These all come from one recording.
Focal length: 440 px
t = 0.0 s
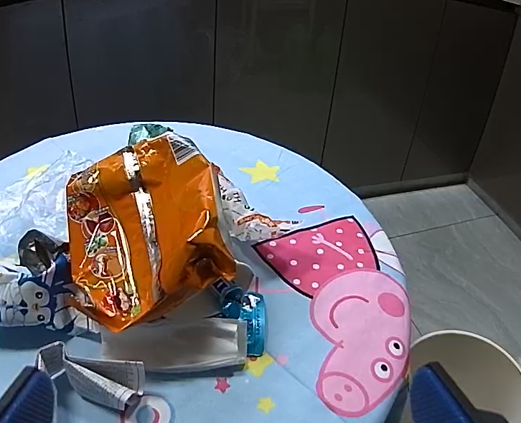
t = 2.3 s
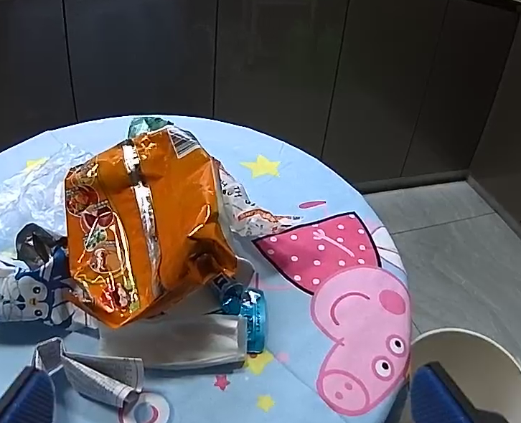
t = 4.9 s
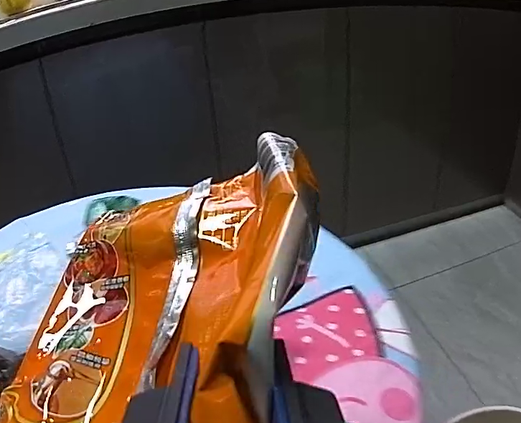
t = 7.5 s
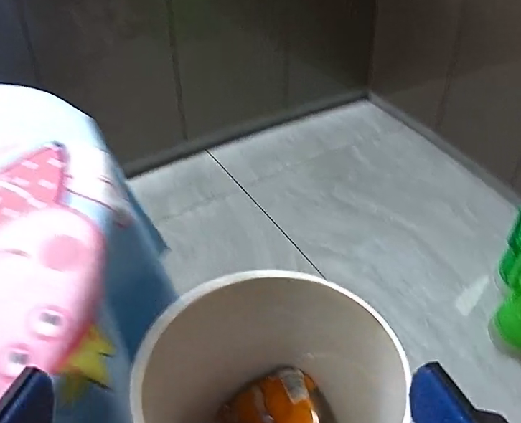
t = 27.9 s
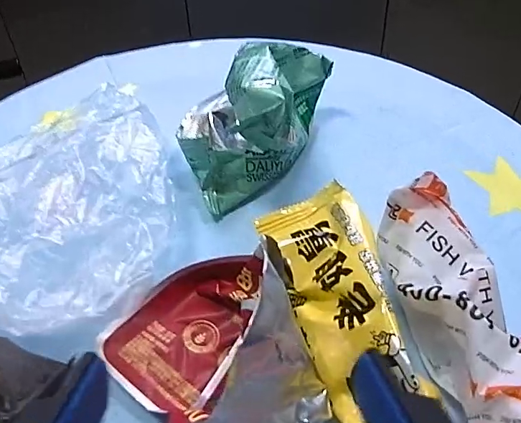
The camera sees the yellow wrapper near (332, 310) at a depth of 15.5 centimetres.
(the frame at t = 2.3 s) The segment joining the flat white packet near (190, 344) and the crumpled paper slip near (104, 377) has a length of 7.2 centimetres.
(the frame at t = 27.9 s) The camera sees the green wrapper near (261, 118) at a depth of 19.3 centimetres.
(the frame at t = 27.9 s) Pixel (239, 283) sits 17.5 centimetres from the camera.
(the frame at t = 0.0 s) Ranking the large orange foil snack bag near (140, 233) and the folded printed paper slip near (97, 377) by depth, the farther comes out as the large orange foil snack bag.
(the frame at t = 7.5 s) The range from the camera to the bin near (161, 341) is 31.4 centimetres.
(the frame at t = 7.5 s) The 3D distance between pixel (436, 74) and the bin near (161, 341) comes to 119.5 centimetres.
